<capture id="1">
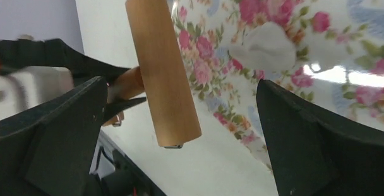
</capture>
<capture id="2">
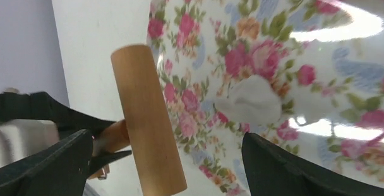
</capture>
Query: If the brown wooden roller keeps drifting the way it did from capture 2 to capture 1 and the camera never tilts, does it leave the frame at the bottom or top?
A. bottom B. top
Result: B. top
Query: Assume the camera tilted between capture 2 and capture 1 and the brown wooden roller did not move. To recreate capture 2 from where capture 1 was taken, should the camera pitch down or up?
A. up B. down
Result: A. up
